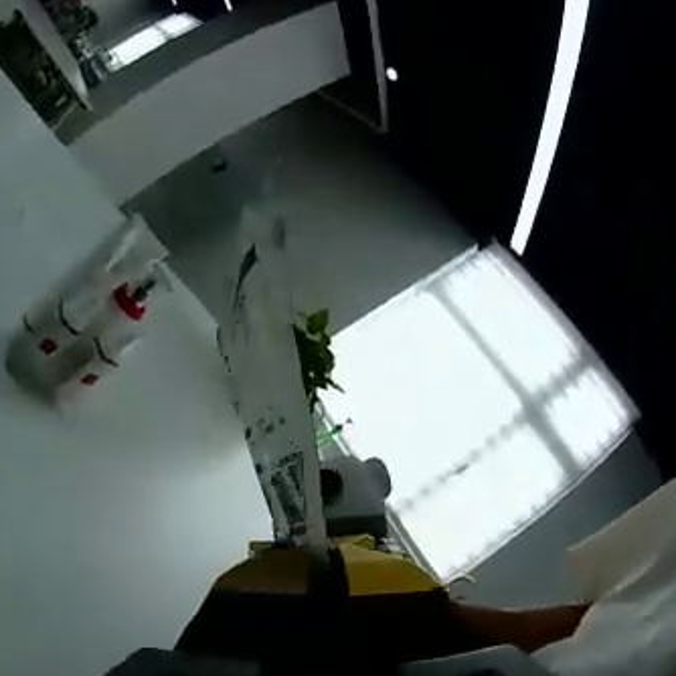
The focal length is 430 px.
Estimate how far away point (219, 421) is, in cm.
94.2
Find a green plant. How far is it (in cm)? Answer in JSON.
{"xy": [310, 332], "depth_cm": 138.8}
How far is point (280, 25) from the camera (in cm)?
223.4
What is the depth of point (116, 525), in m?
0.352
